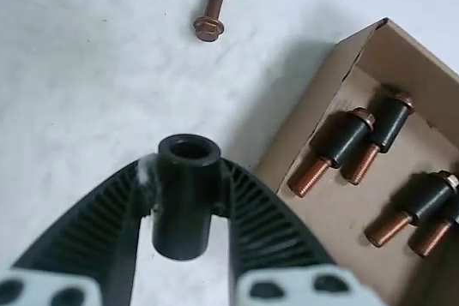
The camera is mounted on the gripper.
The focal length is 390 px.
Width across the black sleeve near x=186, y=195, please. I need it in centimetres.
Probably around 1.9cm.

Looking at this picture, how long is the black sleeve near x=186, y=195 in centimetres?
4.1cm.

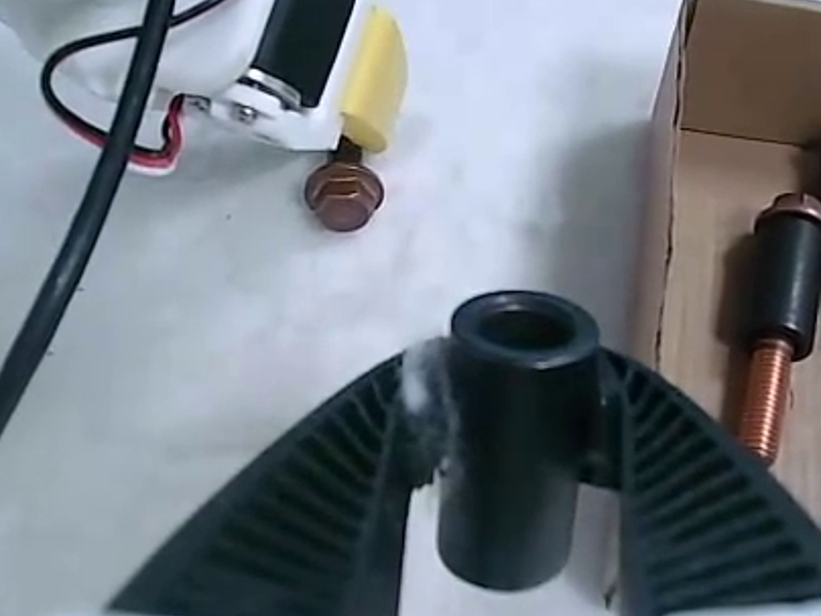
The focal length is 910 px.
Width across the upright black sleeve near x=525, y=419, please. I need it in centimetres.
Probably around 2.0cm.

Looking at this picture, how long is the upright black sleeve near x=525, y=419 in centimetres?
4.1cm.

